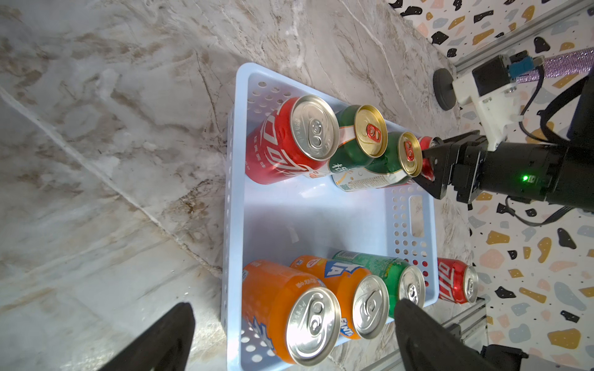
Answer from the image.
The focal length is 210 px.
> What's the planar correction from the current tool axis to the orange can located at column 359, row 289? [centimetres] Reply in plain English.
In the gripper frame, pointing the fingers straight at the orange can located at column 359, row 289 calls for a shift of 6 cm to the right and 7 cm down.
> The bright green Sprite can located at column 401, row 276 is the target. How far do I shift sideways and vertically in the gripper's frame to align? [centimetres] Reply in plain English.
Aligning the claw with the bright green Sprite can located at column 401, row 276 in the end effector's frame takes 12 cm to the right and 9 cm down.
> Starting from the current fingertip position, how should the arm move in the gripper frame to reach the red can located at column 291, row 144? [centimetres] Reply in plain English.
Go 0 cm to the left, 4 cm up and 11 cm forward.
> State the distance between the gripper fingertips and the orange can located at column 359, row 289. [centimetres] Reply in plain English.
That's about 12 cm.
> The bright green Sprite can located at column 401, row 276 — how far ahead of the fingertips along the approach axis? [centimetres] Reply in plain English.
10 cm in the pointing direction.
